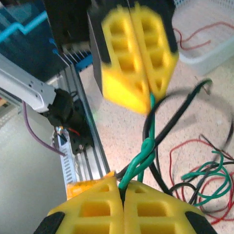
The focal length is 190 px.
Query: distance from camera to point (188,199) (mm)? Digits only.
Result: 378
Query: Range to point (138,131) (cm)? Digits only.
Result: 50.7
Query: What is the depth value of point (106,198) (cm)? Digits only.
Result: 7.3
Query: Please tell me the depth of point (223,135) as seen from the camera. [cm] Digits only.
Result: 40.5
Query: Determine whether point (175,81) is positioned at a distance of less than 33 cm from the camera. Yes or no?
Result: No.
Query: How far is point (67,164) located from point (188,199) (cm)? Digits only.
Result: 34.3
